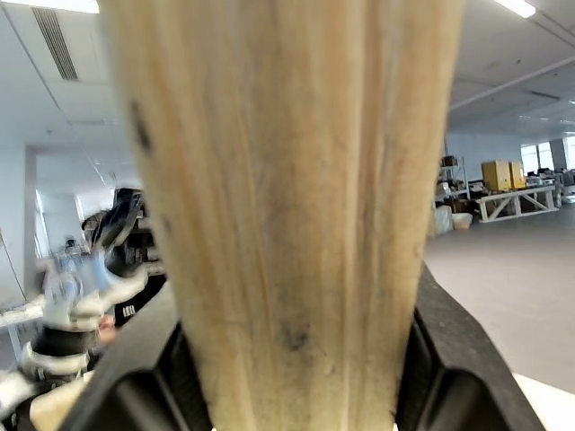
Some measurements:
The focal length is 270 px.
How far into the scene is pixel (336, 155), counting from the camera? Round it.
4 cm.

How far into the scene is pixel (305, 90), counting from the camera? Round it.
4 cm.

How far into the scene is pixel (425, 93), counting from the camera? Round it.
4 cm.

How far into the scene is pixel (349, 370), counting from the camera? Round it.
6 cm.

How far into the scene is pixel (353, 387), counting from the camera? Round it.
6 cm.

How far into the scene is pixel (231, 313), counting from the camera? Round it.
6 cm.

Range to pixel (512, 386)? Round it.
5 cm.

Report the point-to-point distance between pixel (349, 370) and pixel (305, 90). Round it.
6 cm.

